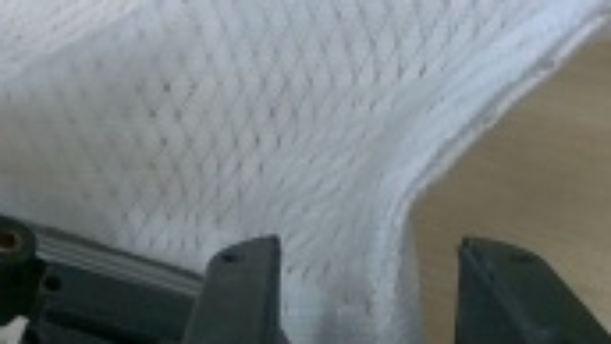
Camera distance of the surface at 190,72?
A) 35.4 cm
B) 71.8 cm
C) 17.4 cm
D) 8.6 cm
C
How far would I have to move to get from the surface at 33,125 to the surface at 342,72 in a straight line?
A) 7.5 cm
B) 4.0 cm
A
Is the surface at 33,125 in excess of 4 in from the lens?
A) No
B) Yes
B
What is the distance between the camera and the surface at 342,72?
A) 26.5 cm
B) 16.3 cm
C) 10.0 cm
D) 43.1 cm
B
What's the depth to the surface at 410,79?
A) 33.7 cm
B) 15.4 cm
B
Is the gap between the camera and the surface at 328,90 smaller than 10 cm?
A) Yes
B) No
B
